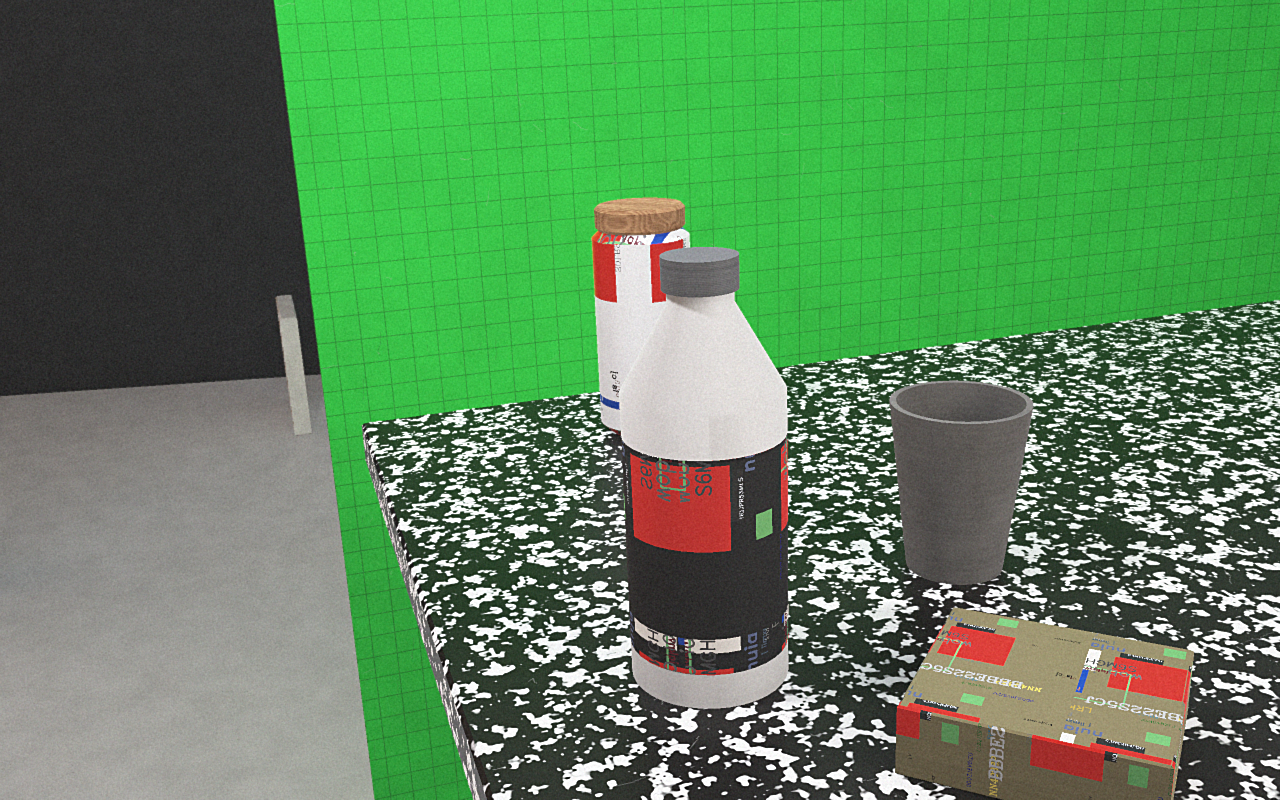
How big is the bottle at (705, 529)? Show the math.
True size ≈ 18.0 cm
Endpoints: (699, 247), (709, 708)
Size in the image = √((709 - 699)² + (708 - 247)²) = 461 px
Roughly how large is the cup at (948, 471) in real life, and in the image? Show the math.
True size ≈ 9.8 cm
Endpoints: (928, 579), (965, 381)
Size in the image = √((965 - 928)² + (579 - 381)²) = 201 px
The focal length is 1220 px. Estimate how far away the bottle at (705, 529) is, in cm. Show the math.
Distance from the camera = focal length · true size / size in the image = 1220 · 18.0 / 461 = 47.6 cm
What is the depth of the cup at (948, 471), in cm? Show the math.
Distance from the camera = focal length · true size / size in the image = 1220 · 9.8 / 201 = 59.5 cm
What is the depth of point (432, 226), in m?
1.155
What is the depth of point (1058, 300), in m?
1.398
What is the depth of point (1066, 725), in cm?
41.3
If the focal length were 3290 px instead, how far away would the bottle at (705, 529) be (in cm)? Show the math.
Distance from the camera = focal length · true size / size in the image = 3290 · 18.0 / 461 = 128.5 cm
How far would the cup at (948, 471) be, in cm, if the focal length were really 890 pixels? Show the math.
Distance from the camera = focal length · true size / size in the image = 890 · 9.8 / 201 = 43.4 cm
